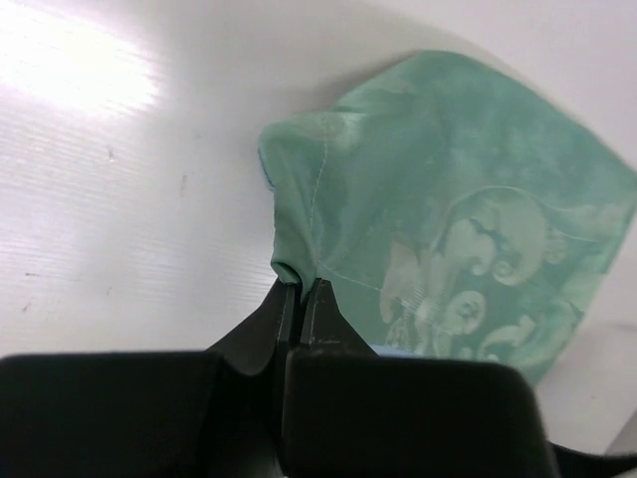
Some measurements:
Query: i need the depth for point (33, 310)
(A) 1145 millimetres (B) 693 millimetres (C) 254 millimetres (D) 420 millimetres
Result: C
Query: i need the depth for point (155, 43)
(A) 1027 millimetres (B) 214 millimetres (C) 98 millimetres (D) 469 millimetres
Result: B
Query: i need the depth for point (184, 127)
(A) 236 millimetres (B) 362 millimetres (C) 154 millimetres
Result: A
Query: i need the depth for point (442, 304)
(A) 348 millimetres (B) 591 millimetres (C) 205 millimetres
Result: A
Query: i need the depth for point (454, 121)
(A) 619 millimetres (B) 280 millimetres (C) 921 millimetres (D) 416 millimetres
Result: B
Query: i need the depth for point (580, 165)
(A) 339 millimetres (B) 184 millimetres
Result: A
